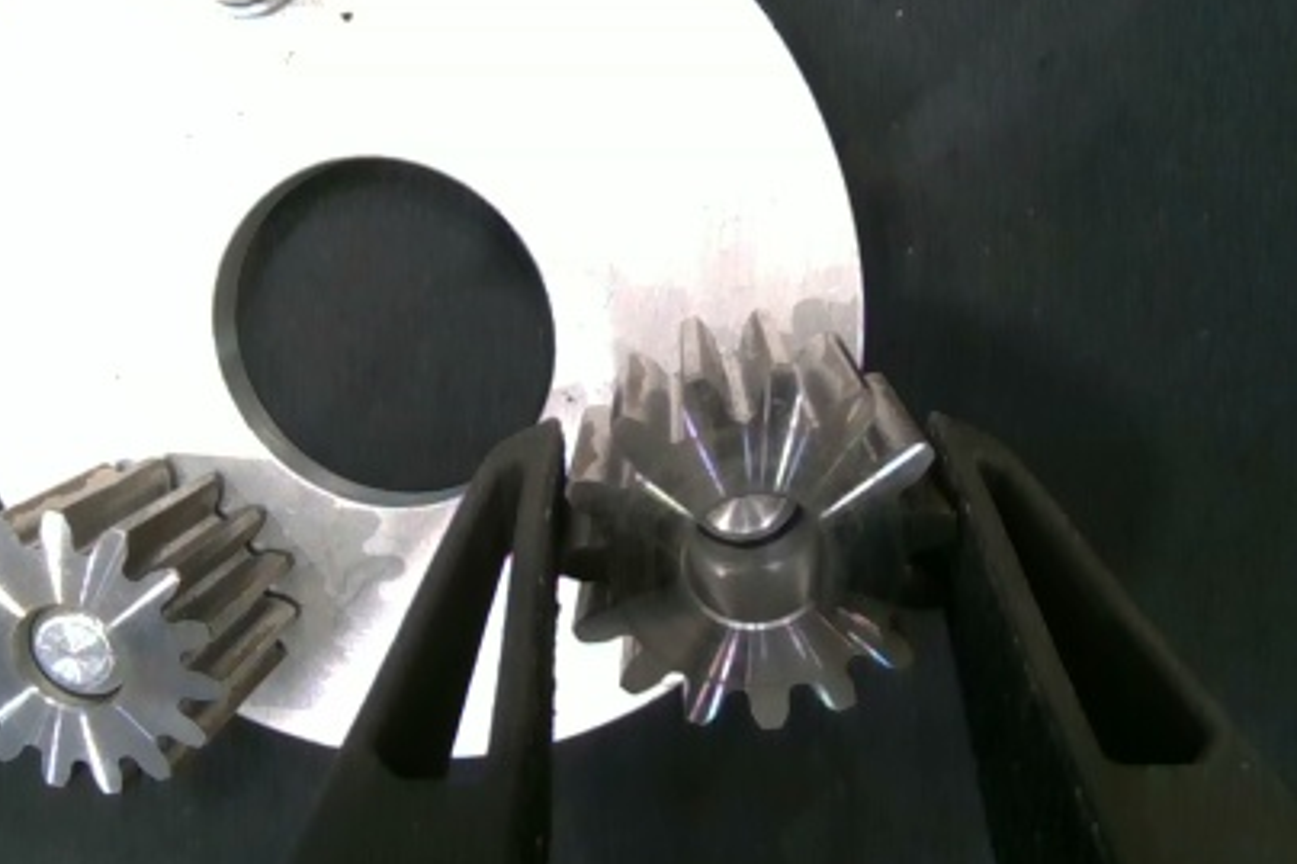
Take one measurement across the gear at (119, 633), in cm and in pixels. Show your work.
Real size ≈ 3.9 cm
Edges: (52, 493), (178, 756)
Size in pixels = √((178 - 52)² + (756 - 493)²) = 292 px
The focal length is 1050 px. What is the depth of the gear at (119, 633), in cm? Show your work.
Depth = focal length · real size / size in pixels = 1050 · 3.9 / 292 = 14.0 cm
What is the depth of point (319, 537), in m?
0.16
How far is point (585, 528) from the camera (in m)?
0.11
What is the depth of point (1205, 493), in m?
0.16
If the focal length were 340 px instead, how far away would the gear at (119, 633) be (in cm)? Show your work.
Depth = focal length · real size / size in pixels = 340 · 3.9 / 292 = 4.5 cm
